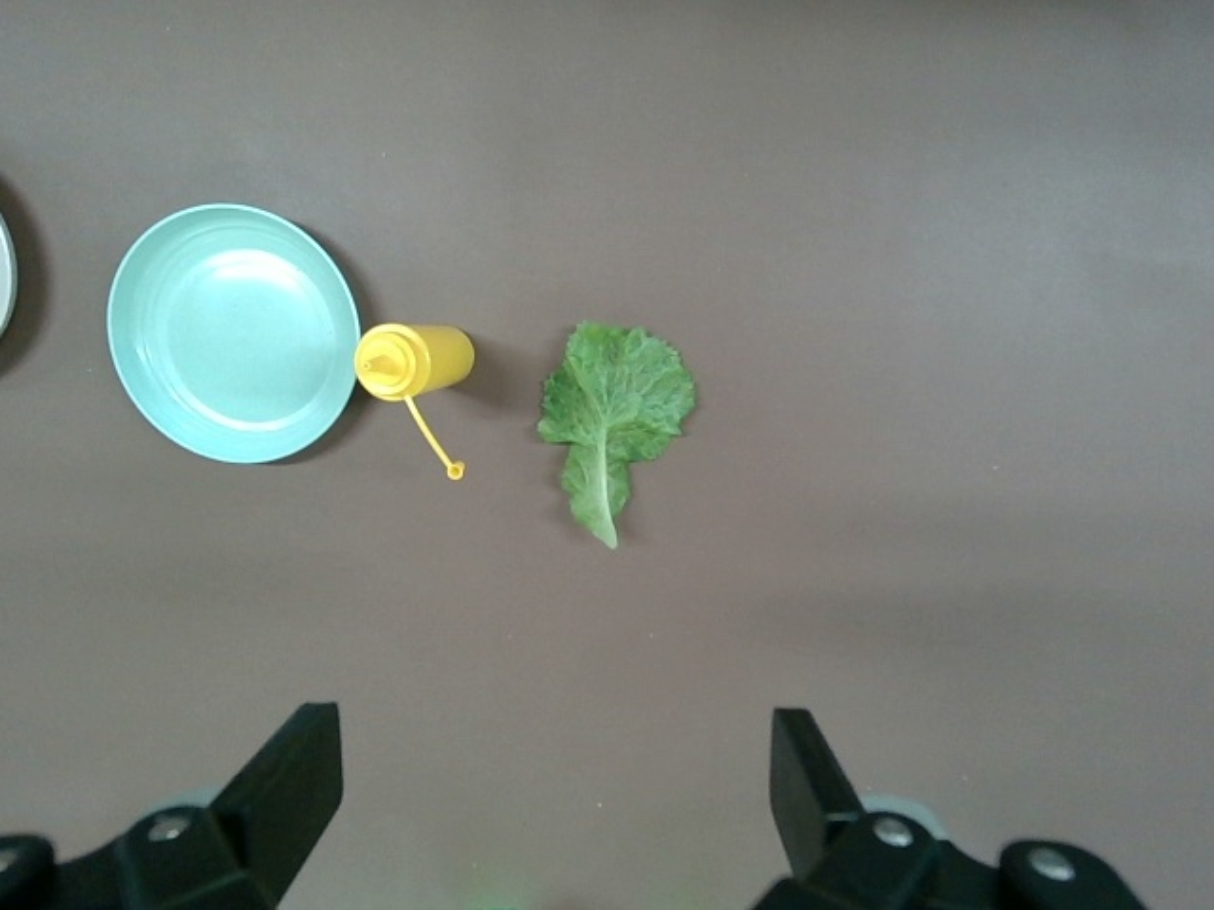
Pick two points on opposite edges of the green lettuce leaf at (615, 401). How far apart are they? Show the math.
Real size ≈ 14.2 cm
Opposite edges: (566, 492), (652, 334)
Apparent size = √((652 − 566)² + (492 − 334)²) = 180 px
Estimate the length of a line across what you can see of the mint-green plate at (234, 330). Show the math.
Real size ≈ 19.9 cm
Opposite edges: (221, 460), (243, 205)
Apparent size = √((243 − 221)² + (460 − 205)²) = 256 px
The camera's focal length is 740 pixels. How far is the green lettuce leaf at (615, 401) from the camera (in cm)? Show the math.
Distance = focal length × real size / apparent size = 740 × 14.2 / 180 = 58.4 cm
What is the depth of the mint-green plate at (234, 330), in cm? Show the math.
Distance = focal length × real size / apparent size = 740 × 19.9 / 256 = 57.5 cm
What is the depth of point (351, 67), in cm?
54.9
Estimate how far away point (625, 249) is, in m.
0.570
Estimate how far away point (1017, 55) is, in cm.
53.6
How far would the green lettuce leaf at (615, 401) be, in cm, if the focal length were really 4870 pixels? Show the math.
Distance = focal length × real size / apparent size = 4870 × 14.2 / 180 = 384.2 cm
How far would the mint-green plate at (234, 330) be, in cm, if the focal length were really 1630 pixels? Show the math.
Distance = focal length × real size / apparent size = 1630 × 19.9 / 256 = 126.7 cm
